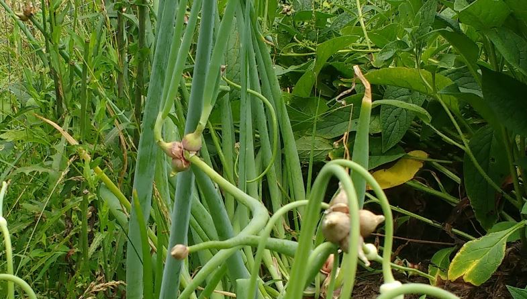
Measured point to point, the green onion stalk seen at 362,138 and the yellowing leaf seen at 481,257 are 0.6 m apart.
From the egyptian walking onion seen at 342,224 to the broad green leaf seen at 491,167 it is 0.9 m.
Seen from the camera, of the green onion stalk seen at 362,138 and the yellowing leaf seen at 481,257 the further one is the yellowing leaf.
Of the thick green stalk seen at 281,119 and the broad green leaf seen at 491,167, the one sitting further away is the broad green leaf.
